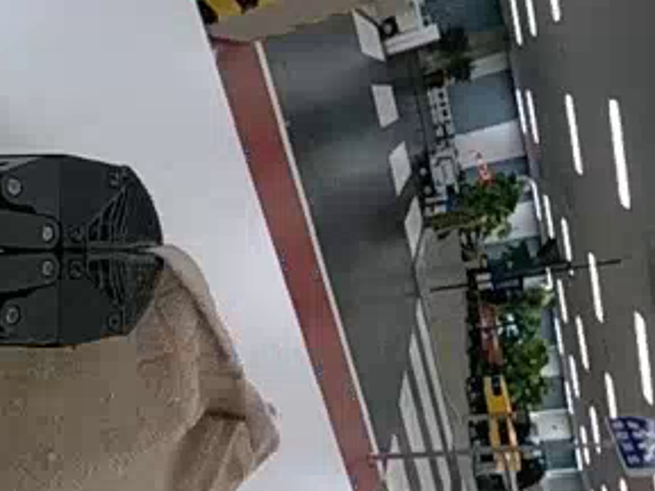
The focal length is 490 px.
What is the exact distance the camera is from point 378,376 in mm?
4117

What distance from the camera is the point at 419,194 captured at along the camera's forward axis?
28.604 feet

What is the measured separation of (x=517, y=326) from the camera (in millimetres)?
12460

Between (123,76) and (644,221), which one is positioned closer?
(123,76)

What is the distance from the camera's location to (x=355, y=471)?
3.19 metres

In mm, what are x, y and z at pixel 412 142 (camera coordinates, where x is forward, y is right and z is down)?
(9244, 1593, -1937)

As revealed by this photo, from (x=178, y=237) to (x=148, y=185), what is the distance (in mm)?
50

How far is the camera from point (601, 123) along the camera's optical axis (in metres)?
6.38

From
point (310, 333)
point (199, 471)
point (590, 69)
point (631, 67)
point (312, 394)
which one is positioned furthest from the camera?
point (590, 69)

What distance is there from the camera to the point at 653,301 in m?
5.49

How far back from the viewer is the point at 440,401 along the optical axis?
6.55m

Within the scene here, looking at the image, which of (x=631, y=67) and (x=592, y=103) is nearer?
(x=631, y=67)

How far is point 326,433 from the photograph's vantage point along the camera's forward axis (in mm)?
623

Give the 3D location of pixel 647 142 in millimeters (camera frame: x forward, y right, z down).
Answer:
(4872, 3180, -1031)

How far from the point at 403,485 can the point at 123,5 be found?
4440 millimetres

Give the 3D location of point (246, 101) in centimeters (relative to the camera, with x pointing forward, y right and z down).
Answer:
(265.8, -43.5, -77.8)

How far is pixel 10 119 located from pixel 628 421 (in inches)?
142.77

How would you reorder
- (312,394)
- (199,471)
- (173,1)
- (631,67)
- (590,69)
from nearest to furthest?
(199,471), (173,1), (312,394), (631,67), (590,69)

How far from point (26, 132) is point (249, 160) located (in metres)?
2.29

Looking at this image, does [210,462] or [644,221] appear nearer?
[210,462]

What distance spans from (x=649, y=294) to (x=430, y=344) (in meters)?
2.68

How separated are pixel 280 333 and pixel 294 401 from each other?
0.08 m

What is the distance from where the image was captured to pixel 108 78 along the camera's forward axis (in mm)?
370
